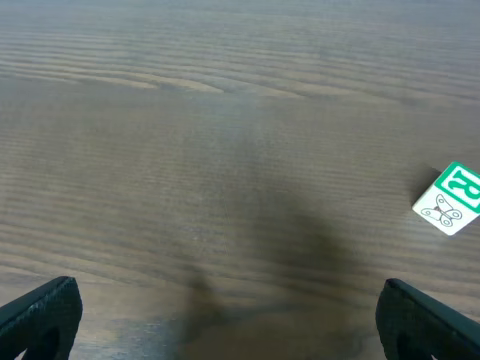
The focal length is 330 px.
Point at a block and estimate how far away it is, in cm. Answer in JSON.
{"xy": [454, 201], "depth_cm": 19.7}
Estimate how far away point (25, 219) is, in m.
0.225
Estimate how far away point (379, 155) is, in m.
0.254
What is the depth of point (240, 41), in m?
0.344
